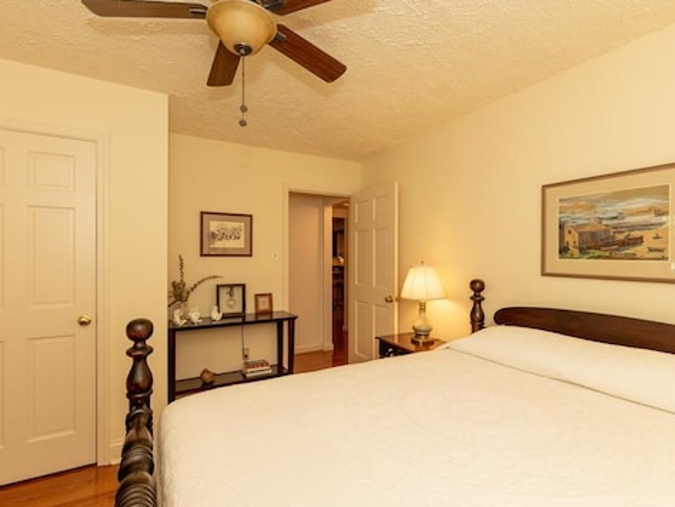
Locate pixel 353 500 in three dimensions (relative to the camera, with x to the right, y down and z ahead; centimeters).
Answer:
(4, 58, 87)

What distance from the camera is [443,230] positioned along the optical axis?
123 inches

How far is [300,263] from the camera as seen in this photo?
5054 mm

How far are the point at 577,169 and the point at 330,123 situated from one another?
1.76 m

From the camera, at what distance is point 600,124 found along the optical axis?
2116 mm

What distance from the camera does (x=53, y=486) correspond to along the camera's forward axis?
2084mm

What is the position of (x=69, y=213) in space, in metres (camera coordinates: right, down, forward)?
(-1.64, -0.24, 2.23)

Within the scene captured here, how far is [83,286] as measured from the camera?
2.27m

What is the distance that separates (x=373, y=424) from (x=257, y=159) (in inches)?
118

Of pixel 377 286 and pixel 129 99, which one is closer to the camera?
pixel 129 99

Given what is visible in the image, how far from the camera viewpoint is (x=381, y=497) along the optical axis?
888 millimetres

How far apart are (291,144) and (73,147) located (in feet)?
6.09

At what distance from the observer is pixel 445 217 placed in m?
3.10

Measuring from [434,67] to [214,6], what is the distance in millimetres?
1373

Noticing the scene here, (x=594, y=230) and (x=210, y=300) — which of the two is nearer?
(x=594, y=230)

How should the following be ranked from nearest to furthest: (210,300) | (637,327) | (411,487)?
(411,487) → (637,327) → (210,300)

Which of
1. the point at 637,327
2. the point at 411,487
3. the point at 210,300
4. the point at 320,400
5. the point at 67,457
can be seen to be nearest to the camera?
the point at 411,487

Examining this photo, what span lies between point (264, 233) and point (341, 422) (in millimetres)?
2697

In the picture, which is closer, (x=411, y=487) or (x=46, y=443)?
(x=411, y=487)

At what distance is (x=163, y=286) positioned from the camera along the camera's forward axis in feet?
8.15

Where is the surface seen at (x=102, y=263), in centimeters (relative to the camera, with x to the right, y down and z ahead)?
(-148, 7, 230)

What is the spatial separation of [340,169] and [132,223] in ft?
7.74

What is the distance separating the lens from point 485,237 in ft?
9.05
